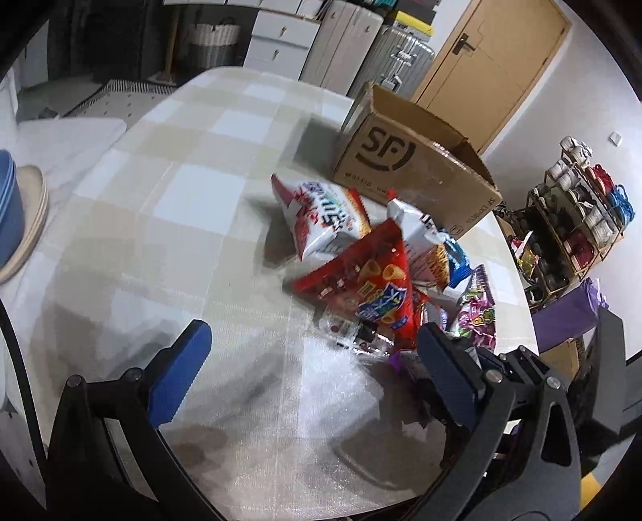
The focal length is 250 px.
[INFO] red-and-white bag pixel: (321,217)
